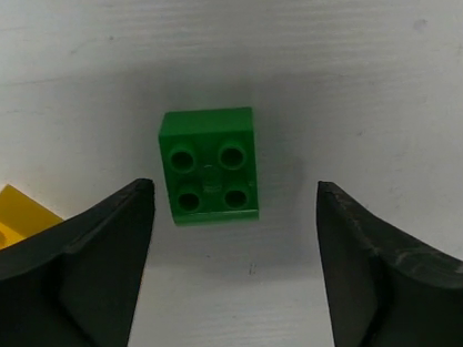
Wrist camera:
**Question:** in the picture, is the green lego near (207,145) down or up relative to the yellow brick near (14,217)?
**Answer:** Up

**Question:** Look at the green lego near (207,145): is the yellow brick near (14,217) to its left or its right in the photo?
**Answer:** Left

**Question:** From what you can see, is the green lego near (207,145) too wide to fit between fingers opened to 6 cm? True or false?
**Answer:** False

